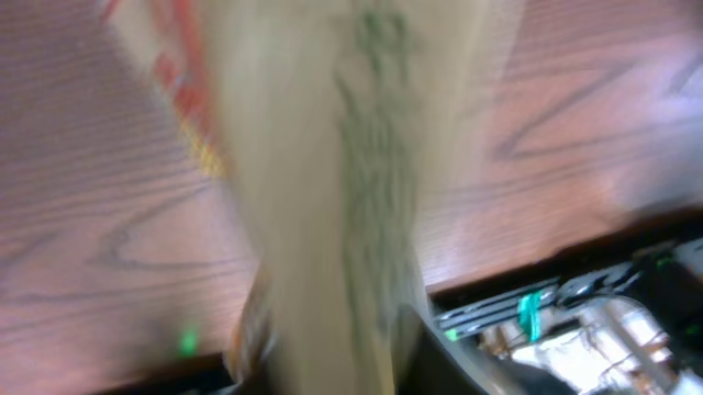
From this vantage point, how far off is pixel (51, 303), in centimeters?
27.4
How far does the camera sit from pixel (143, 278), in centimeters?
27.9
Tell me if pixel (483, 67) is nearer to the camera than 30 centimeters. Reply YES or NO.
YES.
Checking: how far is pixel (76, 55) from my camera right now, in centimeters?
18.1
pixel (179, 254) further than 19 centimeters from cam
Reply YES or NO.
YES.
